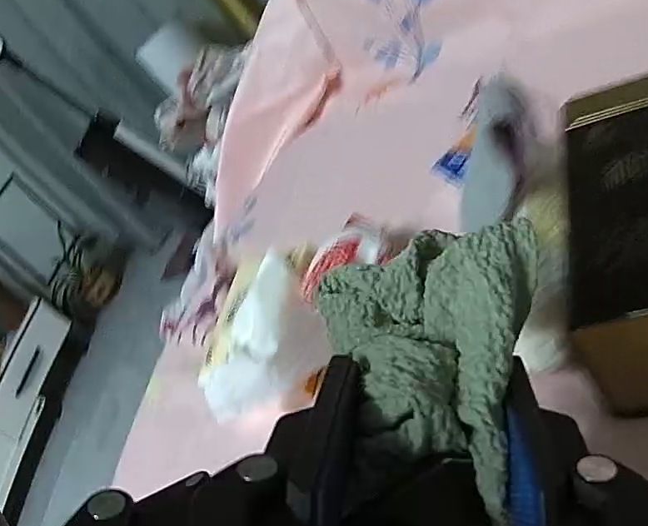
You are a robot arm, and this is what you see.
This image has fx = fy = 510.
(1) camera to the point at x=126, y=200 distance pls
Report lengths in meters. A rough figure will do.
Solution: Estimated at 2.14 m.
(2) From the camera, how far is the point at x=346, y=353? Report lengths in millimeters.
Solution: It's 128 mm away.
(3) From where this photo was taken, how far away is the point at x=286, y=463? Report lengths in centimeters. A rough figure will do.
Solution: It's about 8 cm away.
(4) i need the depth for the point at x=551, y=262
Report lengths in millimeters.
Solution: I'd estimate 208 mm.
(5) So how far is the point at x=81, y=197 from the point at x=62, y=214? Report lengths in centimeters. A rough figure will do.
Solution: About 19 cm apart.
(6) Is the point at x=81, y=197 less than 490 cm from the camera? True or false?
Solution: true
